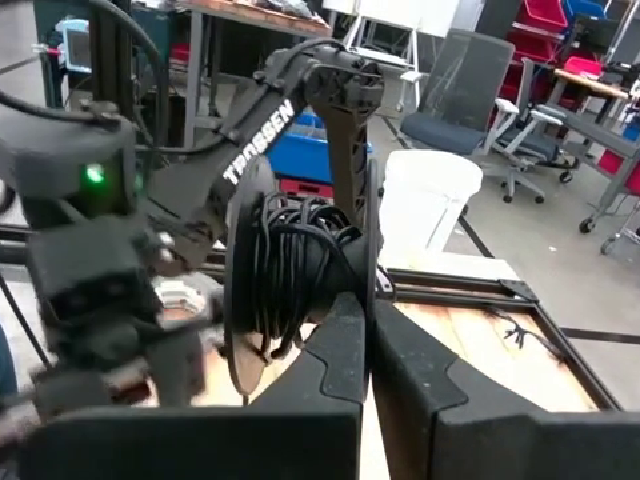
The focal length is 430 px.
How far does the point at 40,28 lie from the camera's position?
2.041 m

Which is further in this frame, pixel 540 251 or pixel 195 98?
pixel 540 251

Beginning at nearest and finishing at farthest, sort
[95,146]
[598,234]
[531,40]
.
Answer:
[95,146] → [598,234] → [531,40]

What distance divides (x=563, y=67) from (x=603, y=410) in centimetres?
405.2

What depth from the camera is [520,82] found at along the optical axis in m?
3.585

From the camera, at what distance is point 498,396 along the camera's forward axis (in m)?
0.060

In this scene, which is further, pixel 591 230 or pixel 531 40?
pixel 531 40

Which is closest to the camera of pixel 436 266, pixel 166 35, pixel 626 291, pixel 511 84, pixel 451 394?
pixel 451 394

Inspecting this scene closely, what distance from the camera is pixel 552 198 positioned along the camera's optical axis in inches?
149.02

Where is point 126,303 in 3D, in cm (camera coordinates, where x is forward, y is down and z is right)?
(23.3, 3.4, -10.5)

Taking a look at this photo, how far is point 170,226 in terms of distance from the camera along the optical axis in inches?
12.89

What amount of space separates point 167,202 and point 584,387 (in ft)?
2.189

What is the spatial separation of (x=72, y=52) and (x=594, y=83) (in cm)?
365.7

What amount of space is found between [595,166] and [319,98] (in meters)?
3.796

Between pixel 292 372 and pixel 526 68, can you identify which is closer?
pixel 292 372

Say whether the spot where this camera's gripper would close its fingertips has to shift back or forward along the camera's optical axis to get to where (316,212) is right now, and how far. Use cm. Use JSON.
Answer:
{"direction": "forward", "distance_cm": 2.3}

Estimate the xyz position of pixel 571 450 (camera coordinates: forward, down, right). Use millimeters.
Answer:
(35, 18, 21)

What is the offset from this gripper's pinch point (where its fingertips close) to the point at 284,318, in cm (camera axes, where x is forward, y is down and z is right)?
(1.8, 0.4, -2.2)

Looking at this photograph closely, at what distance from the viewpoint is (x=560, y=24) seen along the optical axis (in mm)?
3929

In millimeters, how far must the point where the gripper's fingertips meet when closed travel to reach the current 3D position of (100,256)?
162

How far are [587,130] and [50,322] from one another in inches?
156.82

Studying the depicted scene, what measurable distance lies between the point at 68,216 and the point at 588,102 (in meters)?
4.427

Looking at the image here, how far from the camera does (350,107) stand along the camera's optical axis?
0.437 meters

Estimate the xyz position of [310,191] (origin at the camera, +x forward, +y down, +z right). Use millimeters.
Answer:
(2228, -250, -51)

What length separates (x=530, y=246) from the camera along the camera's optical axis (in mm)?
2902

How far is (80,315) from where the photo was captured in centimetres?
22.2

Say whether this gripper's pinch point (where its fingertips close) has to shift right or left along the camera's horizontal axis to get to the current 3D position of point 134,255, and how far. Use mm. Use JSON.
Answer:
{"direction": "left", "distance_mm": 108}
